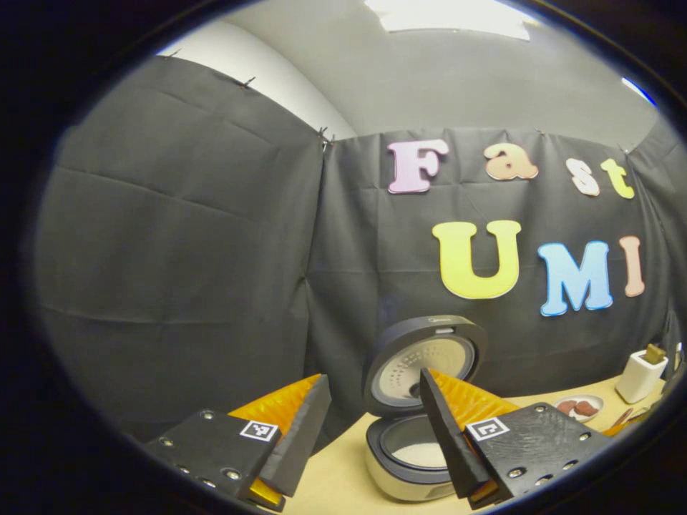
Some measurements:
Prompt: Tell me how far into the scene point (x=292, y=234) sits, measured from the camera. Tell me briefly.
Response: 98.5 cm or so.

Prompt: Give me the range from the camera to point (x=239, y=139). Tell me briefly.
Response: Approximately 75.7 cm.

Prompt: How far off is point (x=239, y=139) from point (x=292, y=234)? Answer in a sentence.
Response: It's about 53.6 cm.

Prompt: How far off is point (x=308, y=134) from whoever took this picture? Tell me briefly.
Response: Somewhere near 115.8 cm.

